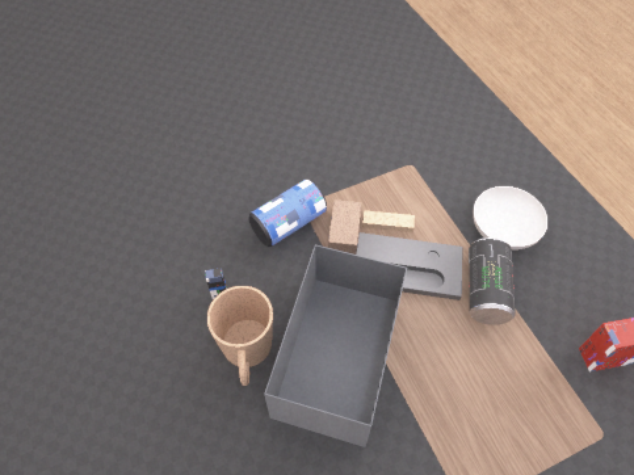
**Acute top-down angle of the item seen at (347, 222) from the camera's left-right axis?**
83°.

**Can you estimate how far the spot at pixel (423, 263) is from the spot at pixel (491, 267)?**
11.1 cm.

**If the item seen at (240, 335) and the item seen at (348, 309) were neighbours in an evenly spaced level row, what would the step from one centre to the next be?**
14.0 cm.

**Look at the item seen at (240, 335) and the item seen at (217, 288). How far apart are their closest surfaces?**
3.9 cm.

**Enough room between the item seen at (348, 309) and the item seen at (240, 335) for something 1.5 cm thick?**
Yes.

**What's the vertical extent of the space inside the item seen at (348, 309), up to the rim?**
10.9 cm.

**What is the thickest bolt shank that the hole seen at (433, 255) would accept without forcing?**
1.8 cm.

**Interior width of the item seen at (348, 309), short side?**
13.5 cm.

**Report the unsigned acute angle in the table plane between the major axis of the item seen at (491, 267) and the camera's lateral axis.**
82°.

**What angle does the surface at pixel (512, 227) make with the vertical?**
90°.

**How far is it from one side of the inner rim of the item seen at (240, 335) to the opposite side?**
8.3 cm.

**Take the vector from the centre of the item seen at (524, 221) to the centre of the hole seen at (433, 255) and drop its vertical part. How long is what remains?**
14.9 cm.

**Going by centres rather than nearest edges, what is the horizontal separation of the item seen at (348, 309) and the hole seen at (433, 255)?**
23.0 cm.

